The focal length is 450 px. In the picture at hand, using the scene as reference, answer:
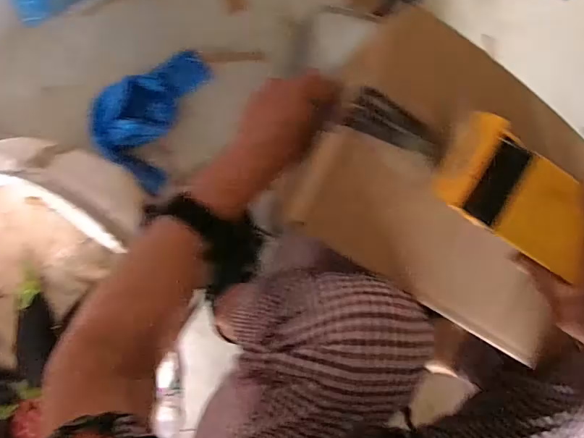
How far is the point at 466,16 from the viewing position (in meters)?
0.68

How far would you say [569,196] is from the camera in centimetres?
23.3

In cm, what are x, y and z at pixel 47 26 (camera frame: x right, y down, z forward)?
(-37.3, -29.3, 56.3)

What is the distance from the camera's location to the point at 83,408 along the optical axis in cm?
25.7

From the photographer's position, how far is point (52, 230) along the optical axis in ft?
2.09

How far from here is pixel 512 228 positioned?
0.828 feet

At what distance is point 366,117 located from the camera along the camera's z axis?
293mm

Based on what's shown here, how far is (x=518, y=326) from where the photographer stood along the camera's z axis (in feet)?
1.09

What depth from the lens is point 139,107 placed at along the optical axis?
2.005 ft

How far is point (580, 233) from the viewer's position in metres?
0.23
